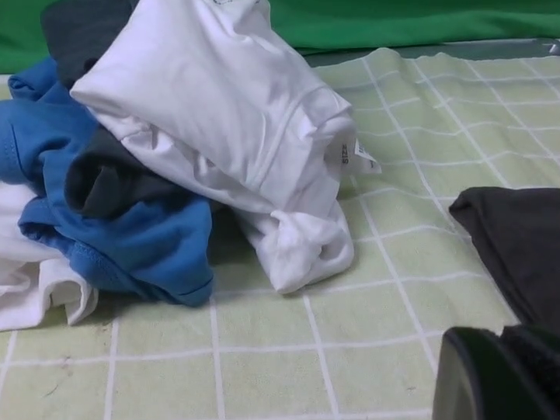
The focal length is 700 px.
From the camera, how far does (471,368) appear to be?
103mm

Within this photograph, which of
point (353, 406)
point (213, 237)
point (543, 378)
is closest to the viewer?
point (543, 378)

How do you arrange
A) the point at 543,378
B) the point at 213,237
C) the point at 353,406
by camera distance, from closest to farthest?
1. the point at 543,378
2. the point at 353,406
3. the point at 213,237

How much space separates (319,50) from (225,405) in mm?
411

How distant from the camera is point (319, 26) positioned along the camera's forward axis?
653 mm

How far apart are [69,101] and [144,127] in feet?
0.365

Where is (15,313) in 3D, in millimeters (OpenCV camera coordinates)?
(-131, 52, 341)

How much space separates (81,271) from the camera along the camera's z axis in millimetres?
332

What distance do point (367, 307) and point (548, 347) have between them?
0.807 ft

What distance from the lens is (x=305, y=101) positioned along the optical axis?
1.314 feet

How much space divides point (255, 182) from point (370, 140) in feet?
0.539

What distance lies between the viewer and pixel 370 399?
1.006 ft

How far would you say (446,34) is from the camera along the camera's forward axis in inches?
25.71

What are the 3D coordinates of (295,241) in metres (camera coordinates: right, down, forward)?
(0.008, 0.016, 0.355)

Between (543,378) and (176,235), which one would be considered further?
(176,235)

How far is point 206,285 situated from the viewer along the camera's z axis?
346 millimetres

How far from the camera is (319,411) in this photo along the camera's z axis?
301 mm

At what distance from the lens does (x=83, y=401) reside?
0.303 m

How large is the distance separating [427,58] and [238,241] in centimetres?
30.4

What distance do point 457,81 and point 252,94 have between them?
0.262 m

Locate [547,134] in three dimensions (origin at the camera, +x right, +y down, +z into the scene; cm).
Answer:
(18.8, -5.3, 51.4)

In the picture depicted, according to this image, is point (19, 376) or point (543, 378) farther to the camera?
point (19, 376)

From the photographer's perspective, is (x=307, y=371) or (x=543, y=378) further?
(x=307, y=371)
